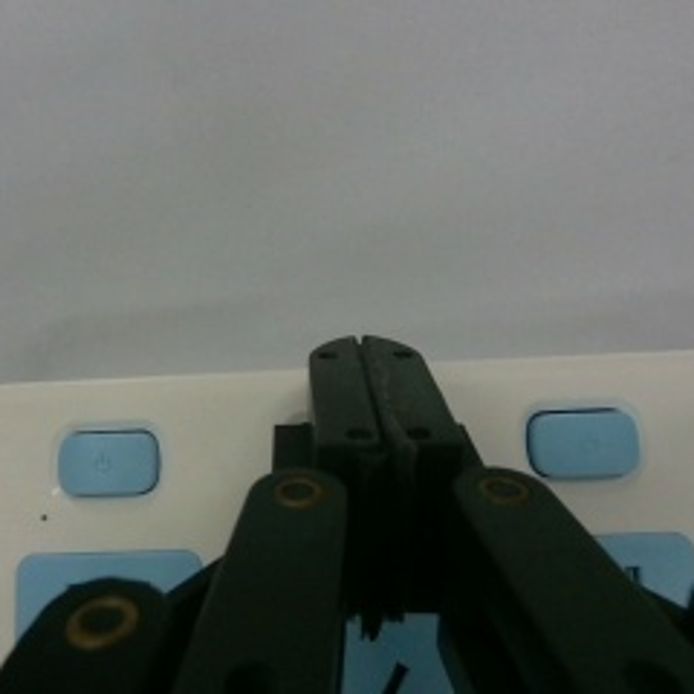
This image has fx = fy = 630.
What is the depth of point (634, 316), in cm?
14.7
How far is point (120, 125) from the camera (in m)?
0.160
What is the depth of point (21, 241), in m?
0.157
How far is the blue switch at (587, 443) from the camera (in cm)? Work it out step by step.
True size ≈ 1.9 cm
Edges: (527, 443), (637, 443)
Apparent size = 637 - 527 = 110 px
Depth = focal length × true size / apparent size = 630 × 1.9 / 110 = 10.9 cm
